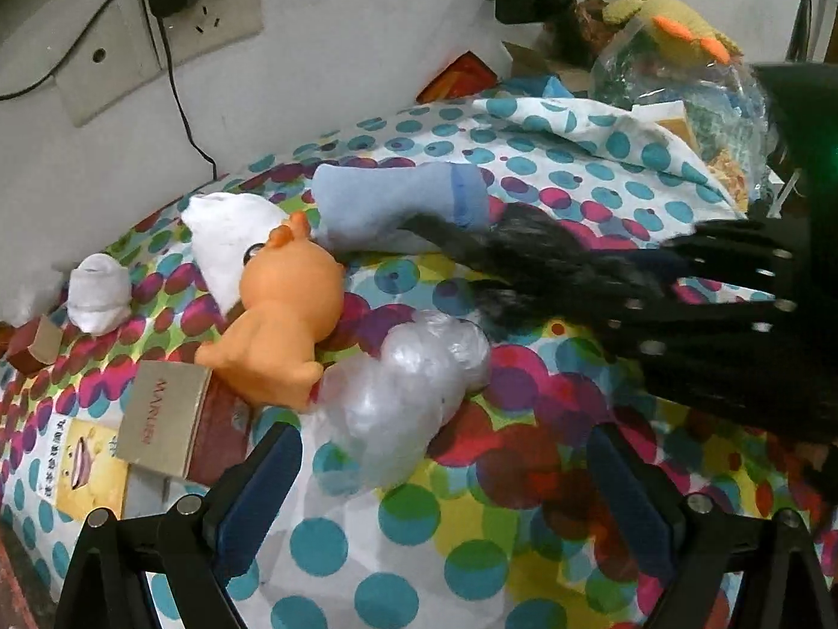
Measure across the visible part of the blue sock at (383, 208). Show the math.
Real size ≈ 8.8 cm
Edge pixels: (318, 210), (489, 206)
Size in pixels = √((489 − 318)² + (210 − 206)²) = 171 px
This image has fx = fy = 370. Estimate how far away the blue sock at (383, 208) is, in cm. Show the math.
Depth = focal length × real size ÷ size in pixels = 370 × 8.8 ÷ 171 = 19.0 cm
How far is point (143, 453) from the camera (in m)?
0.097
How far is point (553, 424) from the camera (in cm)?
15.0
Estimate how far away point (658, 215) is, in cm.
23.0
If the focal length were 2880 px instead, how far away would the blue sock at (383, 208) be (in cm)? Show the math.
Depth = focal length × real size ÷ size in pixels = 2880 × 8.8 ÷ 171 = 148.2 cm
